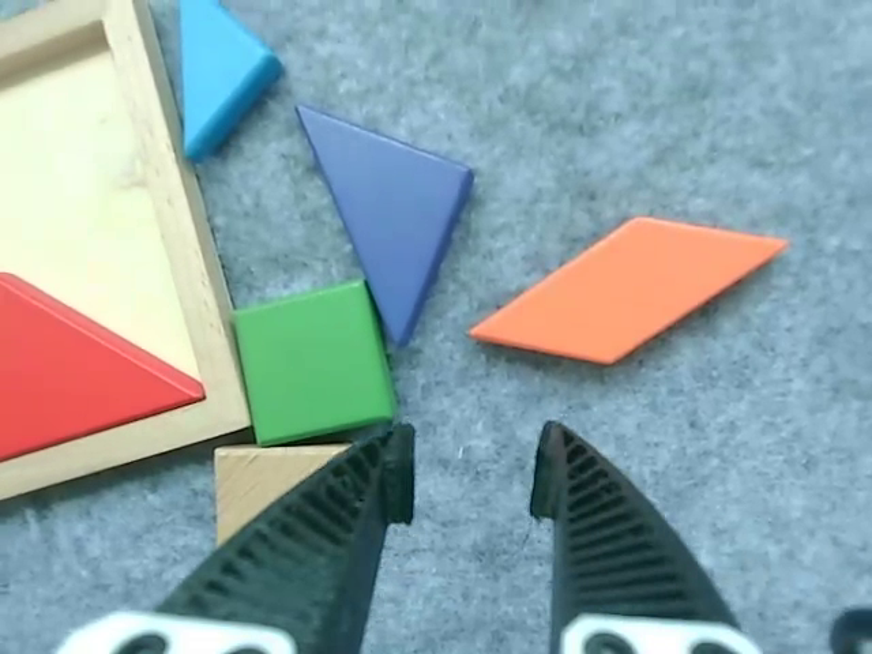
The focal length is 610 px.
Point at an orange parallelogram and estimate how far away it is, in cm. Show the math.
Location: (628, 288)
Edge pixels: (597, 242), (658, 334)
Size in pixels = √((658 − 597)² + (334 − 242)²) = 110 px
Real size ≈ 2.7 cm
Depth = focal length × real size ÷ size in pixels = 610 × 2.7 ÷ 110 = 15.0 cm
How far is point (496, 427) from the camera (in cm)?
16.1
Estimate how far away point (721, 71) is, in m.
0.155
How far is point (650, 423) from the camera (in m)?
0.157
